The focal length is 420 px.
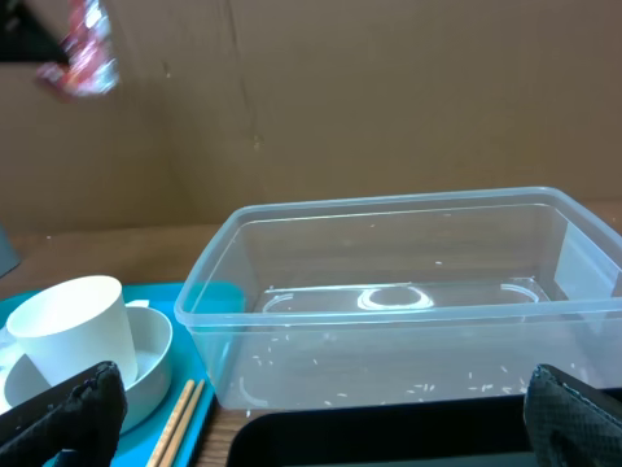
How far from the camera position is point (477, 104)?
0.540 meters

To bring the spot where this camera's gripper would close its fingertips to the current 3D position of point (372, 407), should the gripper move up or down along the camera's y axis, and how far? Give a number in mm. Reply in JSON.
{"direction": "down", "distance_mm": 71}

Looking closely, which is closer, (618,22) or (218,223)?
(618,22)

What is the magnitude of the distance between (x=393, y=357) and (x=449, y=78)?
39.1 cm

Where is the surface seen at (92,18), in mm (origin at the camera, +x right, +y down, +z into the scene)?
(-200, -197, 387)

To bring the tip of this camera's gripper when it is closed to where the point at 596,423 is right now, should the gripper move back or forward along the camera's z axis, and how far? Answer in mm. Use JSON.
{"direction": "back", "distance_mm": 26}

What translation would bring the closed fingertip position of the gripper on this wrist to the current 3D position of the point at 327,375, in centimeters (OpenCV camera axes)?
(0.9, 6.7, 20.5)

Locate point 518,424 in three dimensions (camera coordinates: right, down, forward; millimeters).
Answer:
(126, 116, 250)

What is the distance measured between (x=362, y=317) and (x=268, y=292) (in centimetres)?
21.3

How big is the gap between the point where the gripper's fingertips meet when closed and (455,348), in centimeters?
20.8

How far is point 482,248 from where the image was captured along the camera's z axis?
0.420 metres

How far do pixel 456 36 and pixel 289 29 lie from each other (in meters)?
0.206

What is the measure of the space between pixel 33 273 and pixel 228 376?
430 mm

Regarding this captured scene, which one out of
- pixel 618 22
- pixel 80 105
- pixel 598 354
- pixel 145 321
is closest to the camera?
pixel 598 354

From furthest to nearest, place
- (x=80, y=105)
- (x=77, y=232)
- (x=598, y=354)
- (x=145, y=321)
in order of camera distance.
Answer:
(x=77, y=232) → (x=80, y=105) → (x=145, y=321) → (x=598, y=354)

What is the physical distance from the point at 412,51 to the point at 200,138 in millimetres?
312

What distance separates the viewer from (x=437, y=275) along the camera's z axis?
1.444 ft

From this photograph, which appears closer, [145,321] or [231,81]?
[145,321]

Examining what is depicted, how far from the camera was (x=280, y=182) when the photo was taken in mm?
626

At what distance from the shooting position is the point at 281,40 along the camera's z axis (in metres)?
0.532

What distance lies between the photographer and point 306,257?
442 millimetres

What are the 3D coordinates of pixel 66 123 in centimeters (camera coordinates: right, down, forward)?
(-35.7, -16.0, 62.1)

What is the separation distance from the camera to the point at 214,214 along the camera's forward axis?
664 mm

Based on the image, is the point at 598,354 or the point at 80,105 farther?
the point at 80,105

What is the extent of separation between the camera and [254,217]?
0.422 meters

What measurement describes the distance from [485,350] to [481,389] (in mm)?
44

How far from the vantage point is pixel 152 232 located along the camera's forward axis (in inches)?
26.21
